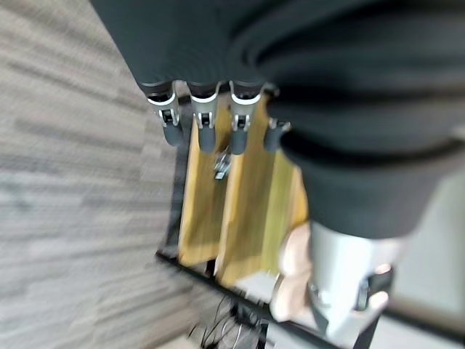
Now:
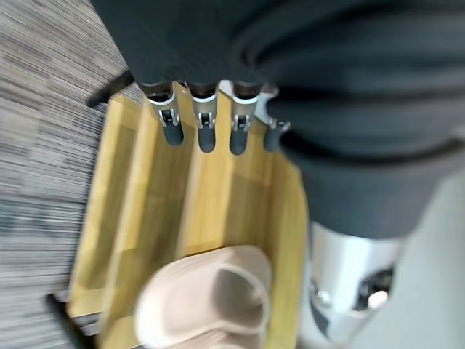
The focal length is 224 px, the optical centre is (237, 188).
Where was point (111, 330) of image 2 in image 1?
[224, 270]
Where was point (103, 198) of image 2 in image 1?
[194, 183]
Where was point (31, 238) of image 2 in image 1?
[146, 212]
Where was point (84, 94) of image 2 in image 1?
hidden
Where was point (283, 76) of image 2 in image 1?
on the gripper
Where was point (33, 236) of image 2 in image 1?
[148, 211]
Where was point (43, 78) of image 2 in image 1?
hidden
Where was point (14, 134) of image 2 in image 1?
[132, 136]
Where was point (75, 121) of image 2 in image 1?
hidden
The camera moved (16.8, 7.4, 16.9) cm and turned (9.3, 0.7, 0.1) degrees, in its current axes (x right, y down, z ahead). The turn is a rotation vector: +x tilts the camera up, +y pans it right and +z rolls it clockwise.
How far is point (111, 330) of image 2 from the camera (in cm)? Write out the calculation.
Match in image 1: (224, 270)
Lens distortion: small
Without the rotation = (224, 270) rotated by (-9.3, -0.7, -0.1) degrees = (220, 314)
Disparity in x = 220 - 111 = 109 px
Pixels from centre = 220 - 237 = -17 px
Depth = (focal length * move right - pixels from centre * move ahead) / disparity = (224 * 16.8 - (-17) * 16.9) / 109 = (3763.2 - (-287.3)) / 109 = 4050.5 / 109 = 37.2 cm
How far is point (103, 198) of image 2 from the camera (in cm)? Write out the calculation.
Match in image 1: (194, 183)
Lens distortion: small
Without the rotation = (194, 183) rotated by (-9.3, -0.7, -0.1) degrees = (191, 220)
Disparity in x = 191 - 103 = 88 px
Pixels from centre = 191 - 237 = -46 px
Depth = (focal length * move right - pixels from centre * move ahead) / disparity = (224 * 16.8 - (-46) * 16.9) / 88 = (3763.2 - (-777.4)) / 88 = 4540.6 / 88 = 51.6 cm
